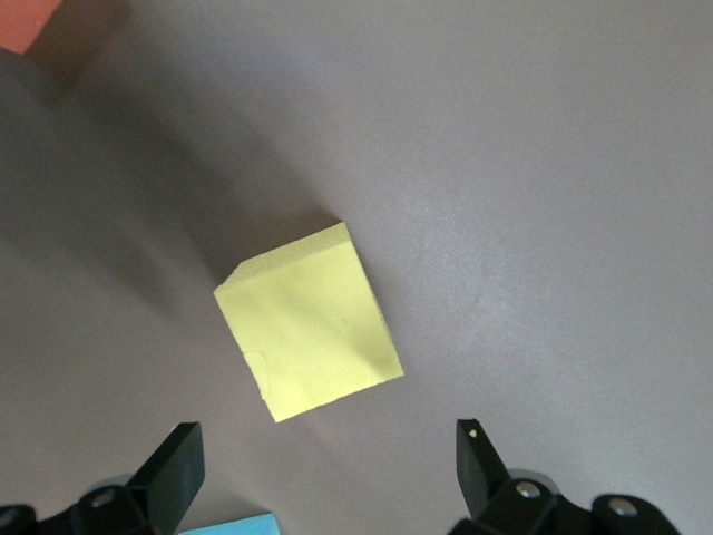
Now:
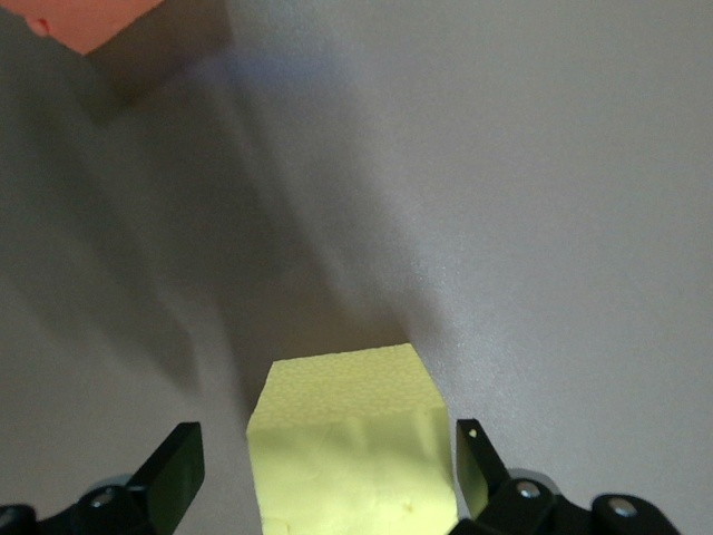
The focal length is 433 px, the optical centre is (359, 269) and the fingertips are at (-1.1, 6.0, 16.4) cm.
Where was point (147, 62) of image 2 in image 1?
[72, 47]
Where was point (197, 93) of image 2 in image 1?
[118, 62]
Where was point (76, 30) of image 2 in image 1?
[9, 32]
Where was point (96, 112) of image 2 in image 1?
[46, 96]
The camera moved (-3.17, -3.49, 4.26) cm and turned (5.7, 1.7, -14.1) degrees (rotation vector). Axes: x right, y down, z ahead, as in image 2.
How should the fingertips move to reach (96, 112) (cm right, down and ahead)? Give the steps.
Match in image 1: (46, 96)
Lens distortion: small
Corrected for the turn = (46, 96) rotated by (-5.7, -1.7, 14.1) degrees = (86, 71)
Disparity in y = 71 − 112 = -41 px
Pixels from centre = 71 − 269 = -198 px
Depth = (focal length × move down − pixels from centre × move ahead) / disparity = (433 × (-3.49) − (-198) × 4.26) / (-41) = (-1511.17 − (-843.48)) / (-41) = -667.69 / (-41) = 16.3 cm
Right of the camera = (x − centre x) × depth / focal length = (96 − 359) × 16.3 / 433 = -9.9 cm
Down from the camera = (y − centre y) × depth / focal length = (112 − 269) × 16.3 / 433 = -5.9 cm
From the fingertips = (right, down, depth) − fingertips = (-9.9, -5.9, 16.3) − (-1.1, 6.0, 16.4) = (-8.8, -11.9, -0.1) cm
Between the fingers? no
